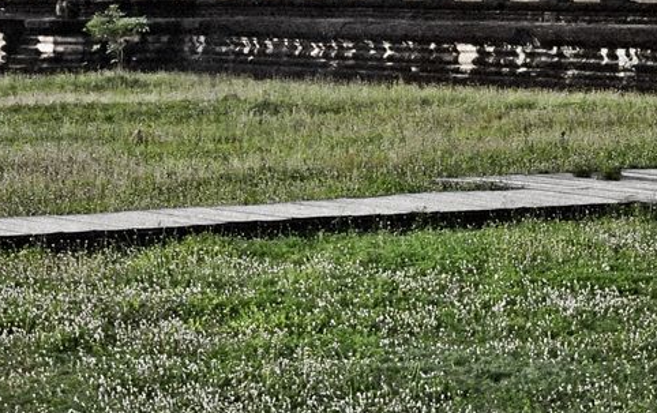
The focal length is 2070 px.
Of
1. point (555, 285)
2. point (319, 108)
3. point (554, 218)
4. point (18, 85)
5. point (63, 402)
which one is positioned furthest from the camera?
point (18, 85)

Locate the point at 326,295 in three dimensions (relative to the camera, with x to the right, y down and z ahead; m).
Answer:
(-0.01, 0.49, 11.54)

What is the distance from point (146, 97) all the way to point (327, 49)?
21.1 feet

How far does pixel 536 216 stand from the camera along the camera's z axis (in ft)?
48.8

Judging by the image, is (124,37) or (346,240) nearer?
(346,240)

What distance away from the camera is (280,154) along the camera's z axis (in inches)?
762

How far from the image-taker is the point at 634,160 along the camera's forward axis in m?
18.6

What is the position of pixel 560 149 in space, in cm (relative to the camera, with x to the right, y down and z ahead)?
(217, -54, 1945)

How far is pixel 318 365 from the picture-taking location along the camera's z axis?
31.2ft

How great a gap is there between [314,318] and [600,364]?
5.79ft

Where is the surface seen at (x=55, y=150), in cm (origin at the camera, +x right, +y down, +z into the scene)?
(-265, -54, 1999)

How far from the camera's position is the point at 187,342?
1016cm

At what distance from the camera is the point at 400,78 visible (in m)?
32.0

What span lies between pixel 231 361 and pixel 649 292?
299 cm

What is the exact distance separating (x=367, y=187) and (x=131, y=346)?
6.55 meters

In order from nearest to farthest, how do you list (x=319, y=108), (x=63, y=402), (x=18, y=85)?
(x=63, y=402)
(x=319, y=108)
(x=18, y=85)

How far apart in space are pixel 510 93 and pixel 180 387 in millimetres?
19219

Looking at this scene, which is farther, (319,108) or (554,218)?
(319,108)

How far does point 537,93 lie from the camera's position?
28301mm

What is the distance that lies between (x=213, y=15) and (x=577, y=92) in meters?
10.9

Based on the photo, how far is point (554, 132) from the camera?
21.5 metres

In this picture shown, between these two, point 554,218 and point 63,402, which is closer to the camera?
point 63,402

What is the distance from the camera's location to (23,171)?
17996 mm
